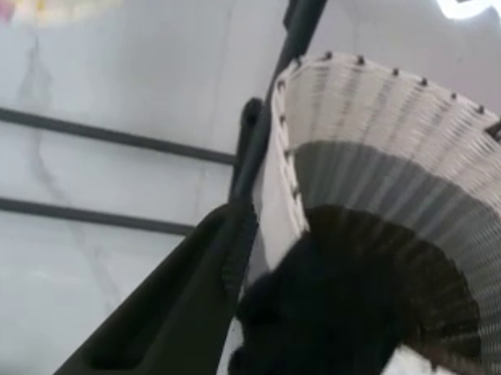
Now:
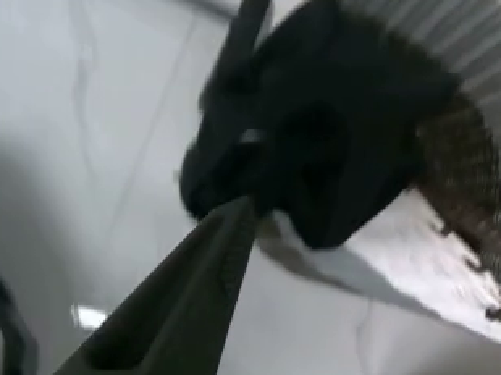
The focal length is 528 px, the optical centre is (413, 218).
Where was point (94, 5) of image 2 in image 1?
[109, 260]
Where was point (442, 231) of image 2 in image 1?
[431, 371]
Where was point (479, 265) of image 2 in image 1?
out of view
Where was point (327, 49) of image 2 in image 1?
[316, 271]
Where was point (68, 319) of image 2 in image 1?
out of view
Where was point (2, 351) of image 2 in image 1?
out of view
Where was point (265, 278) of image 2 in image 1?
out of view
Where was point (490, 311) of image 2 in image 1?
out of view
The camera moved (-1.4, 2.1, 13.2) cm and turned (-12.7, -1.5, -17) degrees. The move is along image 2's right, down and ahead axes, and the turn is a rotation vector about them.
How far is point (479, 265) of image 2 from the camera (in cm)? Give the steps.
Same point in image 1: out of view, so can't triangulate
Depth by eye ≈ 34.5 cm
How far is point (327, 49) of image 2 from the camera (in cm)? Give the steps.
Same point in image 1: (316, 271)
Lens distortion: small
With the camera's turn undone = (316, 271) rotated by (12.7, 1.5, 17) degrees = (335, 126)
Disparity in y = 126 - 49 = 77 px
Pixels from centre = 126 - 218 = -92 px
Depth = (focal length · move down - pixels from centre · move ahead) / disparity = (528 · 2.1 - (-92) · 13.2) / 77 = (1108.8 - (-1214.4)) / 77 = 2323.2 / 77 = 30.2 cm
